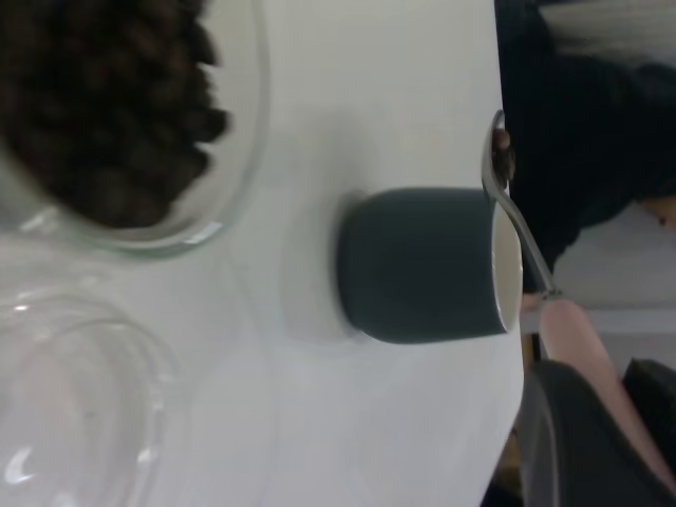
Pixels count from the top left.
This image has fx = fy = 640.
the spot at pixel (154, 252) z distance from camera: 23.2 cm.
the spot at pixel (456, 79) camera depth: 62.8 cm.
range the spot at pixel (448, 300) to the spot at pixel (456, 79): 36.2 cm.
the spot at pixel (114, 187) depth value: 12.1 cm.
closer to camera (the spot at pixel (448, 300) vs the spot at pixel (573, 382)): The spot at pixel (573, 382).
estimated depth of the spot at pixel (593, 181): 104.0 cm.
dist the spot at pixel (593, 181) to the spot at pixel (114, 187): 102.5 cm.
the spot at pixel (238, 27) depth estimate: 28.9 cm.
